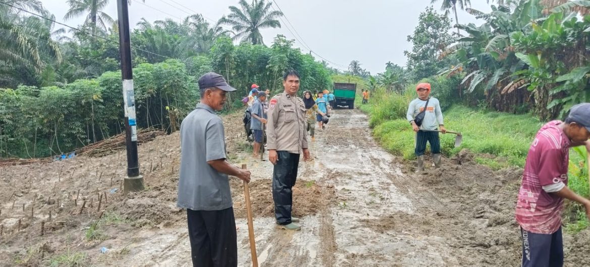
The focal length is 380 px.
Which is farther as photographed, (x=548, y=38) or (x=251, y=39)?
(x=251, y=39)

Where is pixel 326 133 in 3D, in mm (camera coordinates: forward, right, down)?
(14453, 1178, 0)

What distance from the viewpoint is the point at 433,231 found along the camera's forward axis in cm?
463

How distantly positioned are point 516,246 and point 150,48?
30504 mm

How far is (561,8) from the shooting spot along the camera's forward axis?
11523mm

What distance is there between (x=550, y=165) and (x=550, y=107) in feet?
36.5

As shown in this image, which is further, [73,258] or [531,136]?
[531,136]

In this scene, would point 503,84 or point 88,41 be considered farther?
point 88,41

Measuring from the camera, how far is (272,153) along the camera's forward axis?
459 cm

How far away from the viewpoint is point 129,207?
5.45 metres

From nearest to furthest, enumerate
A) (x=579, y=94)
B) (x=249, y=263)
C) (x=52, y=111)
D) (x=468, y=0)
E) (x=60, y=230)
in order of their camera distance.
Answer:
1. (x=249, y=263)
2. (x=60, y=230)
3. (x=579, y=94)
4. (x=52, y=111)
5. (x=468, y=0)

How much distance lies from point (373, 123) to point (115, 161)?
10460mm

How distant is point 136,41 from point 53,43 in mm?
7943

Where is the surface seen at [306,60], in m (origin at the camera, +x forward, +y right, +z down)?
(27.45, 0.86, -5.24)

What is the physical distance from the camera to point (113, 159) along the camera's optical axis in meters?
10.4

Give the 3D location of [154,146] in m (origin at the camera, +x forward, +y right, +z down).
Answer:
(11.88, -4.40, 0.41)

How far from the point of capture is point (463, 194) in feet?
20.4

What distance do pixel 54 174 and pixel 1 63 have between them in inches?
573

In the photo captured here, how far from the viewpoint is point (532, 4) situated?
14938 millimetres

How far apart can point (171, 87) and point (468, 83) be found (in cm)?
1508

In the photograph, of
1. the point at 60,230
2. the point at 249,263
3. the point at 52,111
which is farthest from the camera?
the point at 52,111

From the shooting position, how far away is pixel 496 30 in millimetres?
17750

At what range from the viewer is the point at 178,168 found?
27.3 feet
